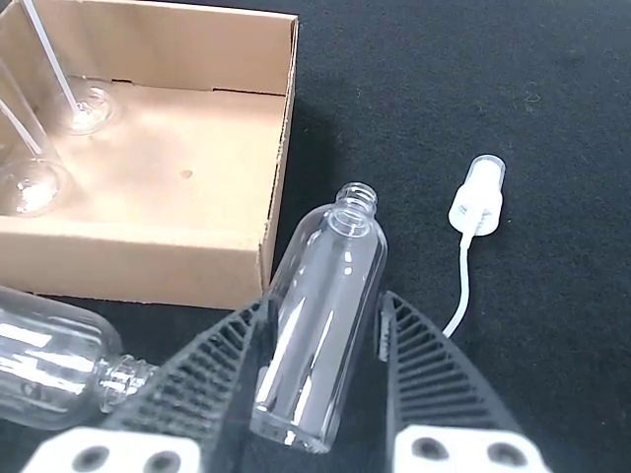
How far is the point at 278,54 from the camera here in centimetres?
25.0

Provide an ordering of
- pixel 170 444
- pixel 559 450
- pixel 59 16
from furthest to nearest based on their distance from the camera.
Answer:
pixel 59 16 > pixel 559 450 > pixel 170 444

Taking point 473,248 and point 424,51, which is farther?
point 424,51

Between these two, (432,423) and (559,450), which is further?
(559,450)

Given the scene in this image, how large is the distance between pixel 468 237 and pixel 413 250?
0.089 feet

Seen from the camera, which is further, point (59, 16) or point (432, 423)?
point (59, 16)

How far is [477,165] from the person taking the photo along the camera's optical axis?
0.235m

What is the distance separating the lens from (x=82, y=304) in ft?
0.654

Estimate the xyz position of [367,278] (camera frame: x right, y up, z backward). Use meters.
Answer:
(0.022, -0.018, -0.174)

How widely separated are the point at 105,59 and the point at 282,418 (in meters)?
0.226

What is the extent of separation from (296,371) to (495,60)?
0.876 feet

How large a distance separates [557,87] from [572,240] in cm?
12.7

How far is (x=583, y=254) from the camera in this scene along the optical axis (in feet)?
0.727

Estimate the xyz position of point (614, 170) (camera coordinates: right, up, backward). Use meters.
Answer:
(0.173, 0.035, -0.255)

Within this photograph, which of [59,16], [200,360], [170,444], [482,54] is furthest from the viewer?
[482,54]

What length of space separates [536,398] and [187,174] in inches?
7.64

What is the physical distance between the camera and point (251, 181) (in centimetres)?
23.8

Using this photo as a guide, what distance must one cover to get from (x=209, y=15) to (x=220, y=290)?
14.8 centimetres

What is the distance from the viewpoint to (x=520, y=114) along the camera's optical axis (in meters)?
0.280

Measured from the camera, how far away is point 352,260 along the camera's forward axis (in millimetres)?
176

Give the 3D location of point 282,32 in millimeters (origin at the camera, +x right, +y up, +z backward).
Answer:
(-15, 106, -238)

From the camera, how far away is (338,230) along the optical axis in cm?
18.4

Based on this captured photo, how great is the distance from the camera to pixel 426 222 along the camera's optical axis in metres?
0.230
